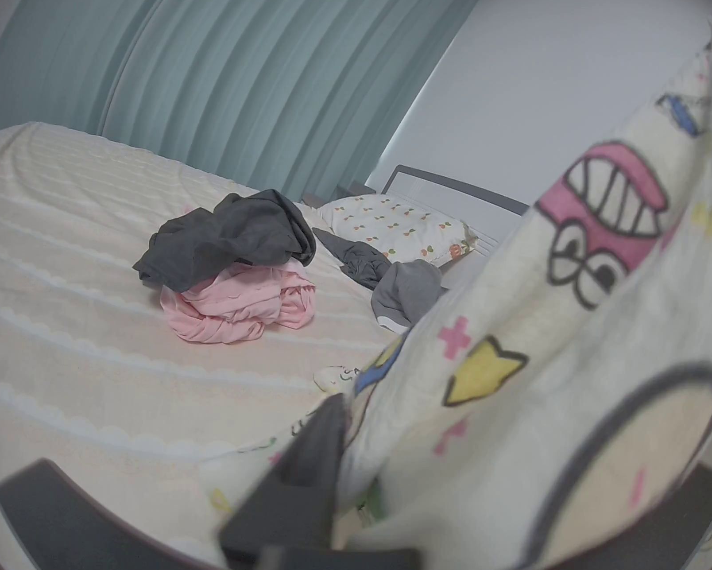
Is the point at (313, 89) or is the point at (297, 310) the farther one from the camera?

The point at (313, 89), it's more distant.

How far back from the lens is the point at (391, 141) (cm)?

It's 139 cm away.

How far away does the point at (198, 275) sit from the point where this was shot (cm)?

Around 22 cm.

